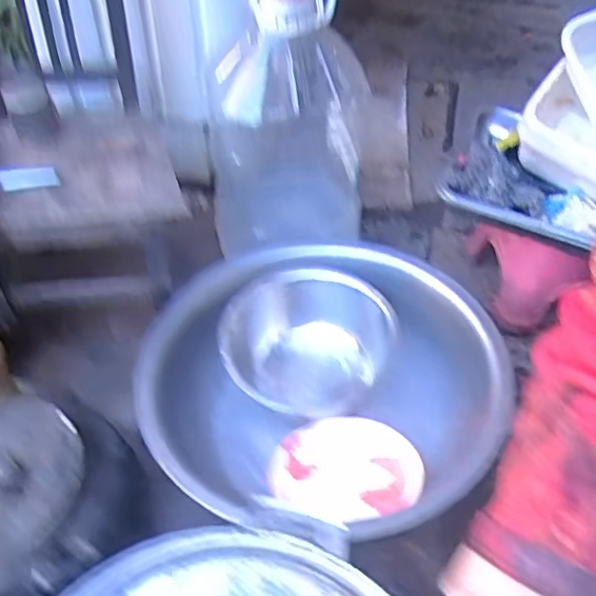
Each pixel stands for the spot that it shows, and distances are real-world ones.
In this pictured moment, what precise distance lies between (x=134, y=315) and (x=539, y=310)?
0.65 metres

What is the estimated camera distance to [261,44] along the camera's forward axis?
898mm

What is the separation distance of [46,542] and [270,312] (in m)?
0.48

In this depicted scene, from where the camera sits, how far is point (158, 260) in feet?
3.02

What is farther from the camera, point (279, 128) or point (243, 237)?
point (243, 237)

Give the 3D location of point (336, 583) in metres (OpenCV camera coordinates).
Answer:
(0.039, 0.293, 0.638)

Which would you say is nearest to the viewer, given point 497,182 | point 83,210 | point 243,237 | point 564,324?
point 564,324

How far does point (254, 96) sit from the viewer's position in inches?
37.46

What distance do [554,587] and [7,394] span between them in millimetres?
890

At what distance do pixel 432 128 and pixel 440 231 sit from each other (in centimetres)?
36.6

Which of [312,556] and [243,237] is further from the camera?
[243,237]

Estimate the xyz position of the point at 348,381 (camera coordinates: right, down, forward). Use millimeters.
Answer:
(82, 137, 1023)

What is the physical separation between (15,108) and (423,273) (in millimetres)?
664

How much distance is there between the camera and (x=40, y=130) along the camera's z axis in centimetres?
94.0

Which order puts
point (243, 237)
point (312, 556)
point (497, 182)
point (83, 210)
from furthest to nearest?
point (243, 237)
point (497, 182)
point (83, 210)
point (312, 556)

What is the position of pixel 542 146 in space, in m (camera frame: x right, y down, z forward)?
(0.375, -0.231, 0.954)

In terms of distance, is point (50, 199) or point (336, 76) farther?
point (336, 76)

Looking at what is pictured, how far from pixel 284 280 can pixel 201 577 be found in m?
0.51

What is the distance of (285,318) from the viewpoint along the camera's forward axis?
1.06m

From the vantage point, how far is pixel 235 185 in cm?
100.5

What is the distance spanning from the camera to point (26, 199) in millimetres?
885

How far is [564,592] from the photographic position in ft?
0.93

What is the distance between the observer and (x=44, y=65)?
0.98m
